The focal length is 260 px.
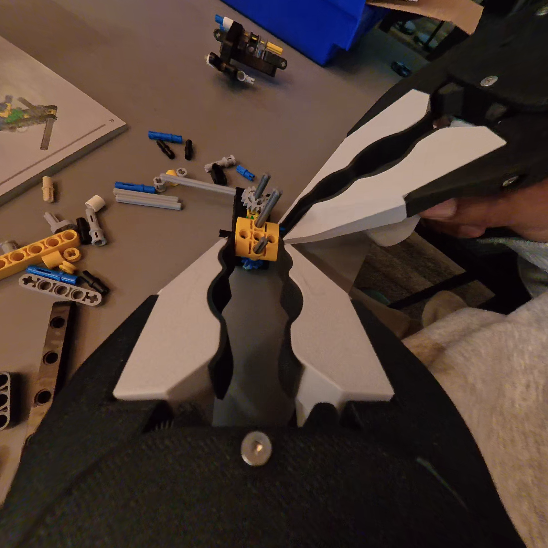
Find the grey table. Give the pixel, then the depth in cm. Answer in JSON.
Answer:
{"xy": [158, 61], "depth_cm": 22.3}

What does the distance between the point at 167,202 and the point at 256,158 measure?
0.09 meters

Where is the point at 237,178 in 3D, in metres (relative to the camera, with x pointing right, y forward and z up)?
(-0.030, 0.198, 0.074)

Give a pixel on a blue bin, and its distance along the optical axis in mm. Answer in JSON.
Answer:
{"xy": [303, 7], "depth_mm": 264}

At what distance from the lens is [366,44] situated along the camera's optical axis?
36.0 cm

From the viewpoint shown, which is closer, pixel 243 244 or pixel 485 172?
pixel 485 172

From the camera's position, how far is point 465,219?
145 millimetres

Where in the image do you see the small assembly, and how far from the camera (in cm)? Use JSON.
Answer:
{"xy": [255, 236], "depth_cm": 14.7}

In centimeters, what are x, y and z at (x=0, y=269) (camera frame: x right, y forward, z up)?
(-13.5, 11.9, 0.2)

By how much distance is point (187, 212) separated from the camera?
173mm

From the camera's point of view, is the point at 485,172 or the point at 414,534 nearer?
the point at 414,534

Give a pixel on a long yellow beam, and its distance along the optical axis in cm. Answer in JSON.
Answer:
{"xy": [14, 257], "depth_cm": 12.5}

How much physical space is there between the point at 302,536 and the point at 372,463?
1.7 cm

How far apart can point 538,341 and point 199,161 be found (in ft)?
0.79

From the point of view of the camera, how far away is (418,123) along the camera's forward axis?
0.13 meters

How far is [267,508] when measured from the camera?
4.3 cm

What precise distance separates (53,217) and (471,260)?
0.32 metres

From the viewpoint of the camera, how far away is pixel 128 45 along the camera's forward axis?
0.720ft

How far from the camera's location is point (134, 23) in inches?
9.19

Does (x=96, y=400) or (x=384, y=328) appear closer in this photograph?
(x=96, y=400)

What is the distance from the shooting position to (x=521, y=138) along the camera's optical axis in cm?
10.5
